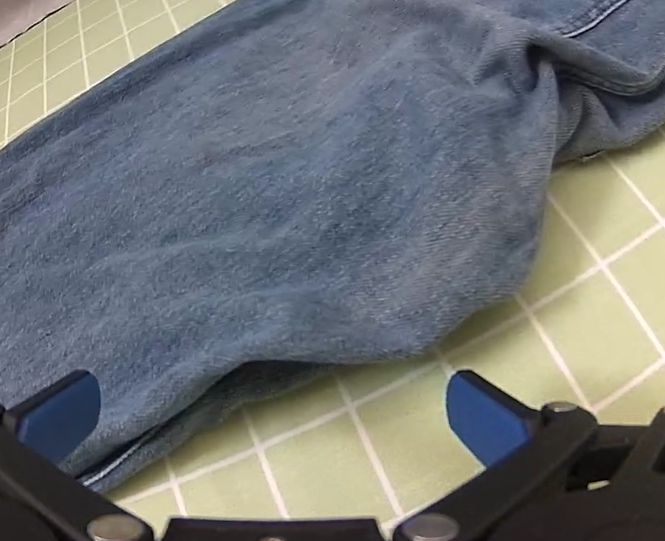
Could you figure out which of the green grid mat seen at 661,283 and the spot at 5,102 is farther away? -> the spot at 5,102
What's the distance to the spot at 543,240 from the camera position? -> 0.211 metres
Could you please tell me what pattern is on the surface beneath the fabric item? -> A grid of white lines
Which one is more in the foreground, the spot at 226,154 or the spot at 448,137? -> the spot at 448,137
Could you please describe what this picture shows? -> A blue denim garment lies crumpled on a light green surface with white grid lines, with the blue-padded fingers of a black gripper in the foreground.
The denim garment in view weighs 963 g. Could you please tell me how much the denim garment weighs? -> 963 g
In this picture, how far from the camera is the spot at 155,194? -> 0.242 metres
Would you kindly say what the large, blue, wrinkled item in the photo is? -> It is a piece of denim clothing, apparently a pair of jeans.
